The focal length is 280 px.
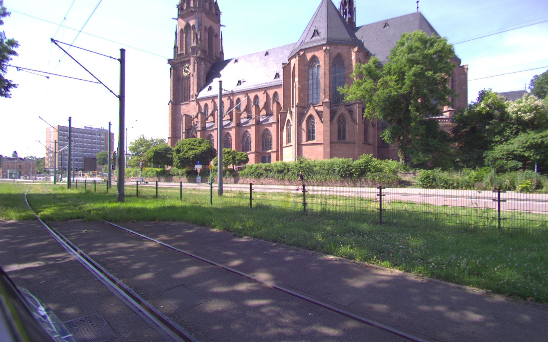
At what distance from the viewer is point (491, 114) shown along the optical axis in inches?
1160

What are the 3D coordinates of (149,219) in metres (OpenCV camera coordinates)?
(-3.81, 1.53, 9.00)

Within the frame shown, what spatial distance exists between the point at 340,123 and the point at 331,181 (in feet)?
39.2

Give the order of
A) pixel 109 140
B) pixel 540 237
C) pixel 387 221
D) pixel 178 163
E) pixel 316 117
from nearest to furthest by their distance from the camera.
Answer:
pixel 540 237 → pixel 387 221 → pixel 109 140 → pixel 316 117 → pixel 178 163

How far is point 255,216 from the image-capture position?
9581mm

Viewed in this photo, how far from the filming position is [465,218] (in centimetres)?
850

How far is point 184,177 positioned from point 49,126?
87.5ft

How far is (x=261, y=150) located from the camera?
59.4 meters

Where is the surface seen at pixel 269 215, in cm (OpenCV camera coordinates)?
(-2, 149, 953)

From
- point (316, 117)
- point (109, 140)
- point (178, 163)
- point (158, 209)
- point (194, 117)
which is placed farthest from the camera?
point (194, 117)

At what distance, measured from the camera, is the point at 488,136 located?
29097mm

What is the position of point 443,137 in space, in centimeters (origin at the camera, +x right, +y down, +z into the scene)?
(2095, -382, 3434)

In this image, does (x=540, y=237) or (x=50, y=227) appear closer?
(x=540, y=237)

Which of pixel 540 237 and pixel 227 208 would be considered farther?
pixel 227 208

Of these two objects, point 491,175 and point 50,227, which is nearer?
point 50,227

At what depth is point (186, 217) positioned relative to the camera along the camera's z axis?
9066 millimetres

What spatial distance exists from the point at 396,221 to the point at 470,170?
88.2 feet

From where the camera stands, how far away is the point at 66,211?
37.5ft

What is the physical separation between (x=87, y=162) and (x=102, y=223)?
67083 mm

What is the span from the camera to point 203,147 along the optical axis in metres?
50.4

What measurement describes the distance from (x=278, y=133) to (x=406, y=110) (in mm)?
27913

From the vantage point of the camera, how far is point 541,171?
25217mm

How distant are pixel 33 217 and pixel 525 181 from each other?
30657 millimetres
